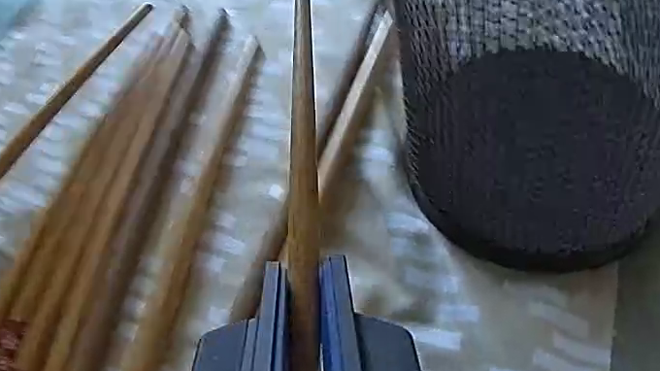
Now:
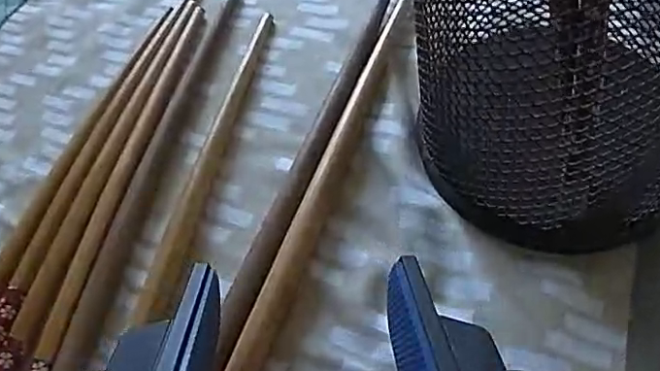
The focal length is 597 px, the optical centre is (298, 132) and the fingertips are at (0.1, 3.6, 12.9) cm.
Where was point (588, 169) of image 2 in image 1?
[571, 193]
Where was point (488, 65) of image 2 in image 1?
[471, 96]
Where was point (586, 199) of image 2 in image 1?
[570, 222]
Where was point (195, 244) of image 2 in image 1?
[192, 273]
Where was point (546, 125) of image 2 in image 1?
[530, 152]
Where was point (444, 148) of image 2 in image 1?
[430, 175]
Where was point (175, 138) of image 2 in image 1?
[167, 168]
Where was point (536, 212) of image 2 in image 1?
[520, 235]
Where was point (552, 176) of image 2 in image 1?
[536, 201]
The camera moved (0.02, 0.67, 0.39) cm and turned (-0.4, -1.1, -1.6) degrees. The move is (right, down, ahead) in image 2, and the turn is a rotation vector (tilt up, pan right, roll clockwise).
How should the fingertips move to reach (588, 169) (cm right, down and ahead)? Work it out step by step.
In image 1: (571, 193)
Lens distortion: too large to triangulate
Depth by eye ≈ 11.3 cm
Right of the camera ≈ 6.0 cm
Down from the camera ≈ 0.8 cm
From the fingertips = (right, down, depth) - fingertips = (6.0, 0.8, 11.3) - (0.1, 3.6, 12.9) = (5.9, -2.8, -1.6) cm
Would the fingertips close on that exact spot? no
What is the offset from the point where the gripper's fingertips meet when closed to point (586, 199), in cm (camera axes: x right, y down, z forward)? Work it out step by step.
In image 1: (570, 222)
Lens distortion: too large to triangulate
Depth by eye ≈ 12.0 cm
Right of the camera ≈ 6.4 cm
Down from the camera ≈ 1.5 cm
From the fingertips = (right, down, depth) - fingertips = (6.4, 1.5, 12.0) - (0.1, 3.6, 12.9) = (6.3, -2.1, -0.9) cm
Would the fingertips close on that exact spot? no
